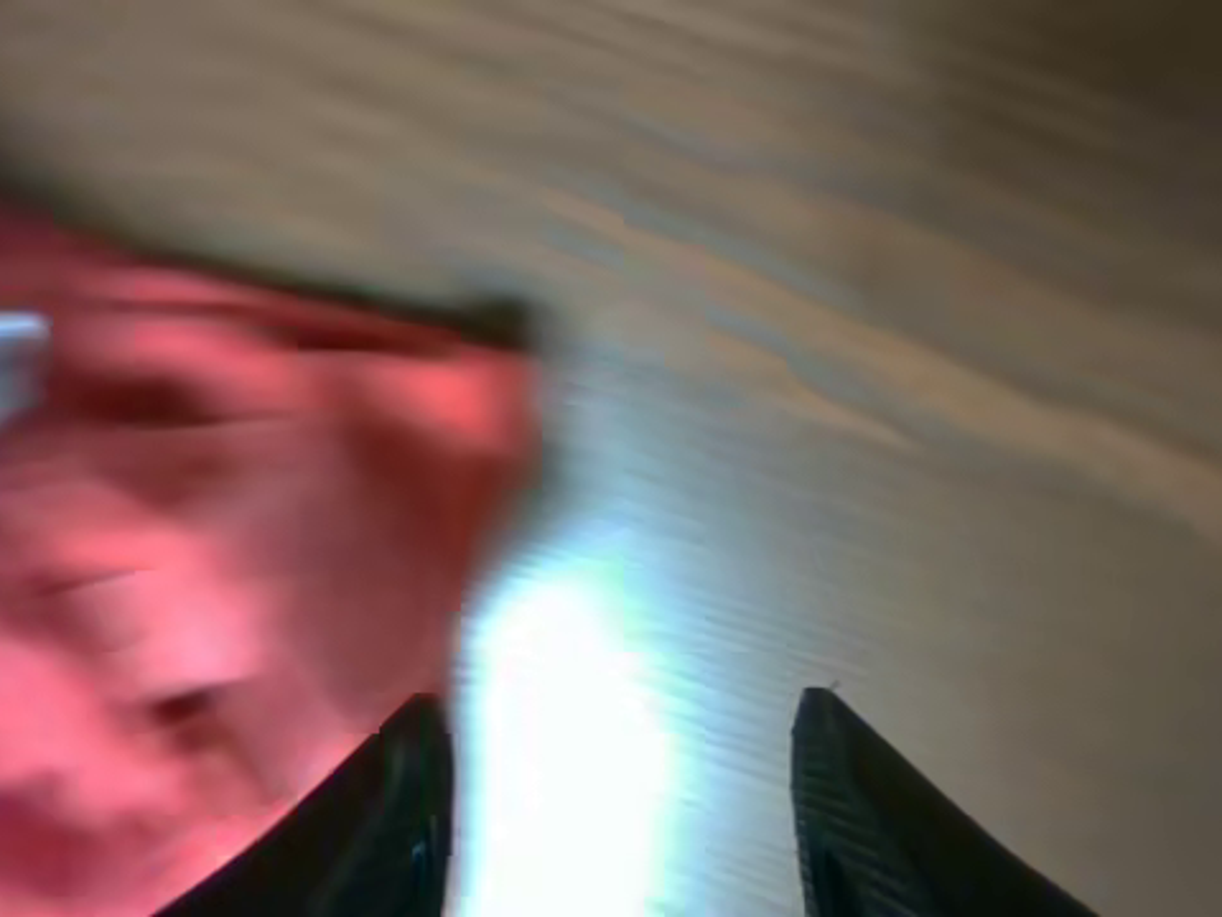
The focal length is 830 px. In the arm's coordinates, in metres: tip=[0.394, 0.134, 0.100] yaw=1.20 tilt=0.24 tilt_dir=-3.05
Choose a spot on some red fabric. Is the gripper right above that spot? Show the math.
Red fabric: at (128, 589)
Where the gripper would land: (668, 500)
Gap right in the image ≈ -0.136 m
Gap up in the image ≈ -0.023 m
Image right, in the arm's axes = (cos(yaw), sin(yaw)) = (cos(1.20), sin(1.20)) = (0.362, 0.932)
Image up, in the arm's axes = (-sin(yaw), cos(yaw)) = (-0.932, 0.362)
Move = gap right · image right + gap up · image up = -0.136 · (0.362, 0.932) + (-0.023) · (-0.932, 0.362) = (-0.028, -0.135) m
Target = tip + move = (0.394, 0.134) + (-0.028, -0.135) = (0.366, -0.001) m
Length of the move = √((-0.028)² + (-0.135)²) = 0.138 m
Lined up (within 0.02 m)? 0.138 ≥ 0.02, so no
